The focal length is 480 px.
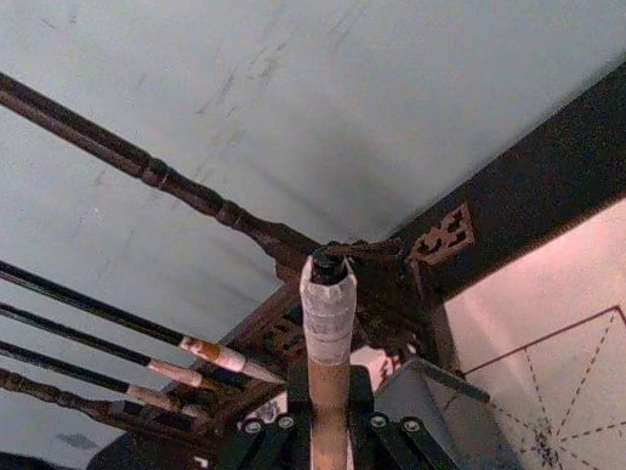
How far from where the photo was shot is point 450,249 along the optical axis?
1.094 feet

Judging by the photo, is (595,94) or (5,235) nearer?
(595,94)

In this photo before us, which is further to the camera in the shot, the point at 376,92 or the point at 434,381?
the point at 376,92

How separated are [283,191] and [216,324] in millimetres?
218

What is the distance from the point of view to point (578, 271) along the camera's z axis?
9.80 inches

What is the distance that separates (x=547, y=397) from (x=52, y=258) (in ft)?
1.392

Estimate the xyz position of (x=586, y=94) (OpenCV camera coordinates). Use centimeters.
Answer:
(17.3, -8.9, 30.0)

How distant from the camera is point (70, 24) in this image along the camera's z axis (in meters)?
0.281

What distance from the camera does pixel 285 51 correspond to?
294 millimetres

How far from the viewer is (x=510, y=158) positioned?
0.330 metres

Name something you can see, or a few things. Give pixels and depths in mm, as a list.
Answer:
- tan handle (330, 379): 150 mm

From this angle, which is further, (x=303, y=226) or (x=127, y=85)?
(x=303, y=226)

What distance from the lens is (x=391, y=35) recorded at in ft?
0.938

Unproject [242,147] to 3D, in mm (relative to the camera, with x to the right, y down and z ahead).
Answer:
(-52, -64, 349)

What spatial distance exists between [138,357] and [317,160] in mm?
186

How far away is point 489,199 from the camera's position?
1.076 feet

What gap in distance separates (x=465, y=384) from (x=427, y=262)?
109 millimetres

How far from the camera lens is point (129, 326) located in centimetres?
28.4
